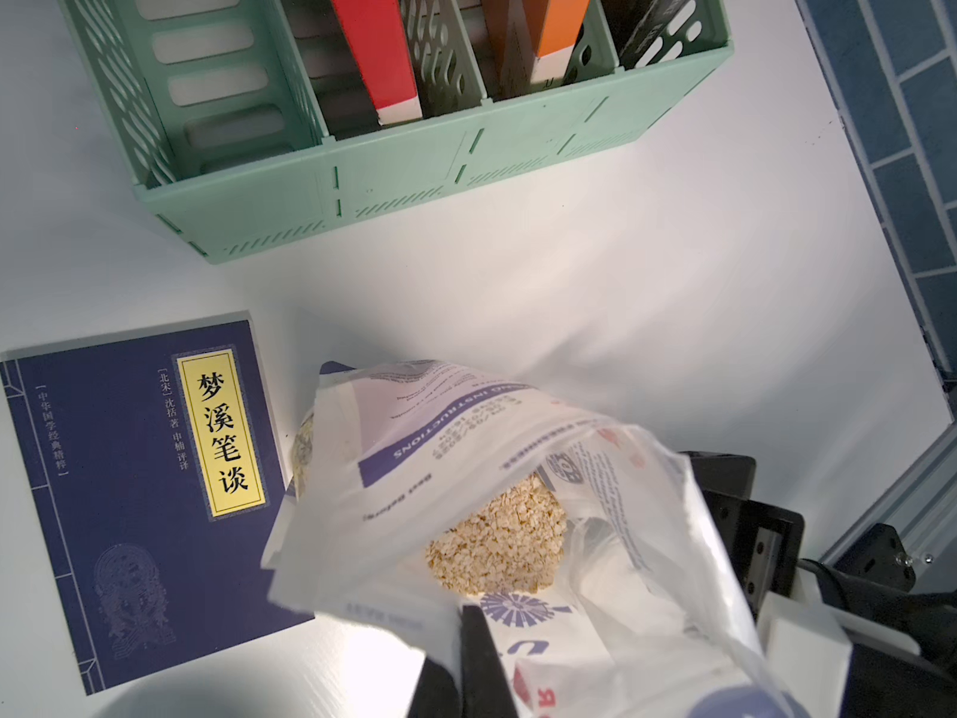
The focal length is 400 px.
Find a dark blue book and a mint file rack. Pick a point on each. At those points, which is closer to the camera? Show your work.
Dark blue book: pixel (140, 414), depth: about 23.7 cm
Mint file rack: pixel (243, 173), depth: about 16.9 cm
Compare the depths: 16.9 < 23.7
Answer: mint file rack
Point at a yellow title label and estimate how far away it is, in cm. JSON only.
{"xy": [207, 372], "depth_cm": 24.4}
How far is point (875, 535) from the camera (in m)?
0.379
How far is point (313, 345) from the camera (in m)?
0.264
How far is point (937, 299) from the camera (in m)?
0.418
